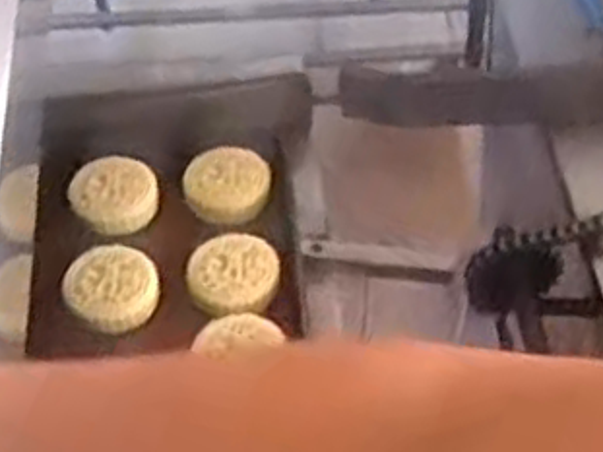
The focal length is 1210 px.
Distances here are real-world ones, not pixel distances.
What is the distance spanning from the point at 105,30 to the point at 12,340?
1.038 meters

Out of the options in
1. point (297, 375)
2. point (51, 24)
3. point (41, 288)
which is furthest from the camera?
point (51, 24)

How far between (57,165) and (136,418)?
69.0 cm

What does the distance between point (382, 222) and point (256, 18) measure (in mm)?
420

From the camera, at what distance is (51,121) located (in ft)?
3.421

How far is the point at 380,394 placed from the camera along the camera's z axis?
37.3 centimetres

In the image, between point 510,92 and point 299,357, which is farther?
point 510,92

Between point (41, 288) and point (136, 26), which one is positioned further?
point (136, 26)

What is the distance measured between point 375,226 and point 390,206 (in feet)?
0.144

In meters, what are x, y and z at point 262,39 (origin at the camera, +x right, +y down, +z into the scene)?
(-0.065, -0.315, 2.050)

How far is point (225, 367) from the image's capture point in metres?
0.395

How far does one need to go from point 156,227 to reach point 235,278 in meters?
0.099

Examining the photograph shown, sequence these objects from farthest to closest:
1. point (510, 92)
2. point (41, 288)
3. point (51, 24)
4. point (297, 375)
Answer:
point (51, 24), point (510, 92), point (41, 288), point (297, 375)

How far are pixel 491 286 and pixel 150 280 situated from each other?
0.298 meters

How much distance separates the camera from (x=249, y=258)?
3.209 ft

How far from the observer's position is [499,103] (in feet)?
3.668

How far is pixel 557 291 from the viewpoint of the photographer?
1.066 m

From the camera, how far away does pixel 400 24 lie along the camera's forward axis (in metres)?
1.943

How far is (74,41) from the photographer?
6.145 feet

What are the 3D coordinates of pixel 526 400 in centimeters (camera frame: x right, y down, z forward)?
(6.6, 5.1, 35.4)

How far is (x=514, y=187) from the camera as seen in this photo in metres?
1.362

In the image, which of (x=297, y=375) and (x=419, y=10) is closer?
(x=297, y=375)

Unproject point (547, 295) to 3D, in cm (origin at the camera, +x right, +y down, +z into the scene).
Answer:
(22.0, 6.3, 107.0)
